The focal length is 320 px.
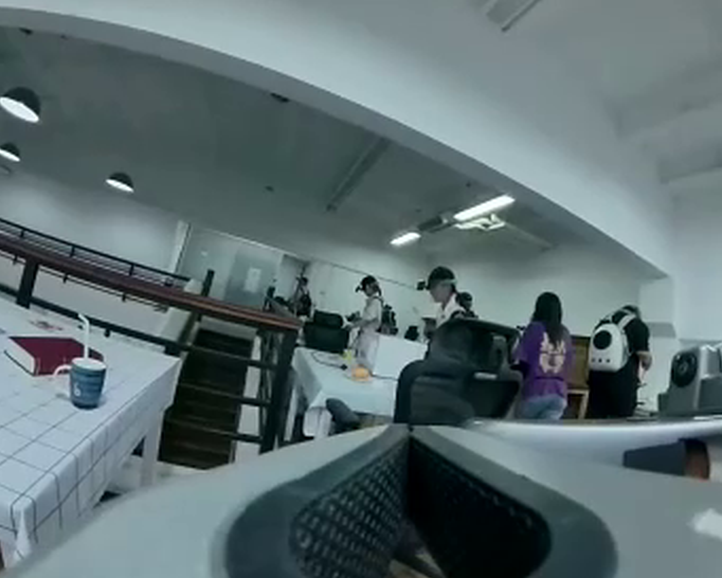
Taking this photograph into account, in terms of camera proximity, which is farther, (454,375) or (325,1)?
(325,1)

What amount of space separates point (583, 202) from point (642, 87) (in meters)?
1.342

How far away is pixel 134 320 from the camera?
5.462 metres

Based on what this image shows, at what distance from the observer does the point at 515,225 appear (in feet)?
14.204

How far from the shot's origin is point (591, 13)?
4.806ft

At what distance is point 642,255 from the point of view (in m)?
2.207

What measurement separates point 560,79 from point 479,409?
2647 mm

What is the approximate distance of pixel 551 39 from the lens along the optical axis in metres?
1.809

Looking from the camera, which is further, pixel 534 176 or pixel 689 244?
pixel 689 244

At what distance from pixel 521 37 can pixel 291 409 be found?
349.4 cm

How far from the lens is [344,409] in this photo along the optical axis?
48.21 inches

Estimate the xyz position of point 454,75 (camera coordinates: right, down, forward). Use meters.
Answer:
(0.558, -1.349, 1.705)

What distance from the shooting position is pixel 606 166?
212.6 cm

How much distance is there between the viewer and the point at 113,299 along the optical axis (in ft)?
17.678

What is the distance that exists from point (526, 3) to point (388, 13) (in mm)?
976

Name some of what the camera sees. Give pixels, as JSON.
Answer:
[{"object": "cup", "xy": [87, 382]}]

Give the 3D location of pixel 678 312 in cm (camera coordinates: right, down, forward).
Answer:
(320.4, 28.5, 233.4)

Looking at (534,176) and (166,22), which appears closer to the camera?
(166,22)
